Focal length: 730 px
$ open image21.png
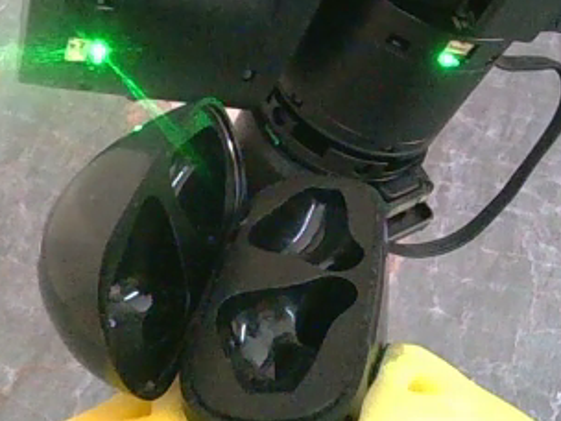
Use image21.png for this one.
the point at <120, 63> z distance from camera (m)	0.156
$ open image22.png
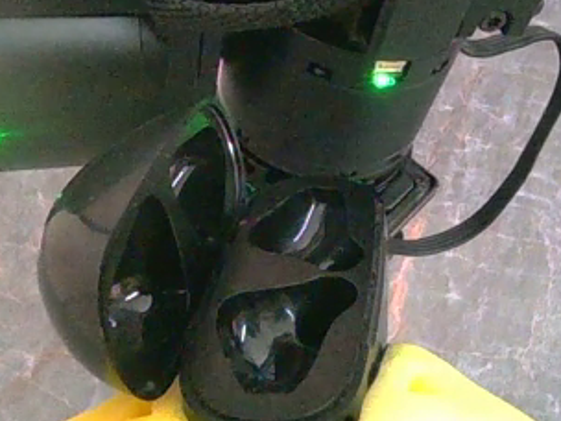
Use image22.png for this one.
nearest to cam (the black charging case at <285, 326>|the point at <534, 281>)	black charging case at <285, 326>
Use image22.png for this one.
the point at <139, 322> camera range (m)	0.080
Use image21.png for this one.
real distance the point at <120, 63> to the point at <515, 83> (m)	0.311
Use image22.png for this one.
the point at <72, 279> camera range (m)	0.075
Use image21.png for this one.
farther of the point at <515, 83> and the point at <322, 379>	point at <515, 83>
